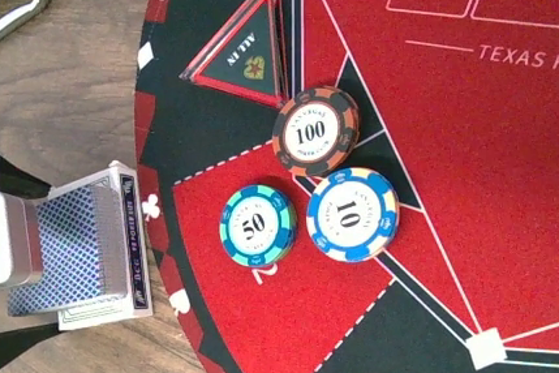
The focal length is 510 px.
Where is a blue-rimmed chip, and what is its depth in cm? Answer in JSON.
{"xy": [353, 205], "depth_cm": 21.7}
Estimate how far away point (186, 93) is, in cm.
28.9
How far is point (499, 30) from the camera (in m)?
0.200
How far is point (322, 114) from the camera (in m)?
0.227
